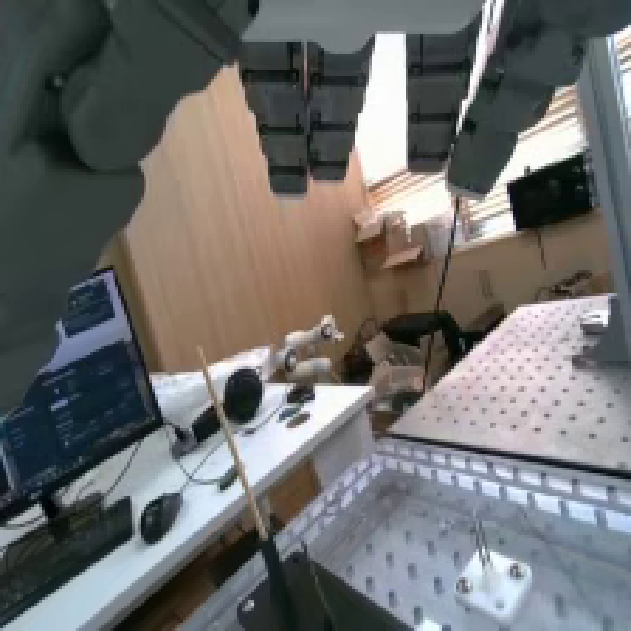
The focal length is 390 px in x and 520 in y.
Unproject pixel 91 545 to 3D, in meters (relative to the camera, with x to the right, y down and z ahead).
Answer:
(-0.422, 0.322, 0.708)

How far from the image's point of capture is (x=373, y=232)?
3430 mm

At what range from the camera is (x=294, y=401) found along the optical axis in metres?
1.020

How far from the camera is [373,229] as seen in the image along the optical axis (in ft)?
11.271

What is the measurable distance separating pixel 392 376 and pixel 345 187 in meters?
1.682

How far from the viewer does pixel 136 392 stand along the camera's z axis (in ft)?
3.069

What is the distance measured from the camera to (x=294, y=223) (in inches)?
126.91

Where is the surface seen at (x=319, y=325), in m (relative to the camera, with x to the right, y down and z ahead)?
(0.001, 0.064, 3.021)

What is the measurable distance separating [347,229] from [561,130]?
175.8 centimetres

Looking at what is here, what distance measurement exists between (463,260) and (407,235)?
0.646 metres

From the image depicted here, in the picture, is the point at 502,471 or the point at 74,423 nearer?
the point at 502,471

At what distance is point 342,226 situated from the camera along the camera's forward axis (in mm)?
3551

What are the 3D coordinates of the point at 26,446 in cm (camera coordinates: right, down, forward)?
(-63.7, 21.6, 83.2)

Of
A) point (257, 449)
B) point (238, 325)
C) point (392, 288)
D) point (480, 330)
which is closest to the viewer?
point (257, 449)

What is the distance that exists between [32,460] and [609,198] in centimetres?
109.1

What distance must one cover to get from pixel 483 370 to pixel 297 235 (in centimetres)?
273.7

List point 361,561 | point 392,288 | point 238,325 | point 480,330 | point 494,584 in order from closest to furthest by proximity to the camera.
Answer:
point 494,584 < point 361,561 < point 480,330 < point 238,325 < point 392,288

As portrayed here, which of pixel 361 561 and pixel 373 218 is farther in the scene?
pixel 373 218

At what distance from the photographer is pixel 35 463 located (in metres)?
0.833

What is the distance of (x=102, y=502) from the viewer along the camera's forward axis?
905 mm

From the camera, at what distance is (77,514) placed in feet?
2.850

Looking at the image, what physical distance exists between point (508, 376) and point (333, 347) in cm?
283.9

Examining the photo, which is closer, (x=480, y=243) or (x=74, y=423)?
(x=74, y=423)
